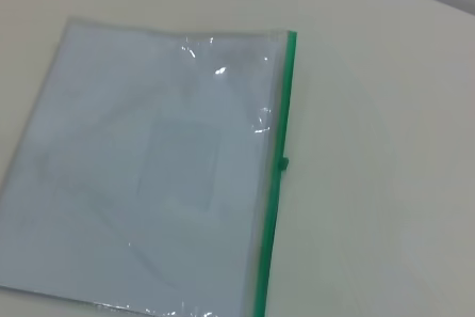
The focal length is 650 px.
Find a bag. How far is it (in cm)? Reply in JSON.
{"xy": [144, 177], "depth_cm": 57.4}
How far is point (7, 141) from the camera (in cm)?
59.0
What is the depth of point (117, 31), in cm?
66.5
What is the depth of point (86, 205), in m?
0.56
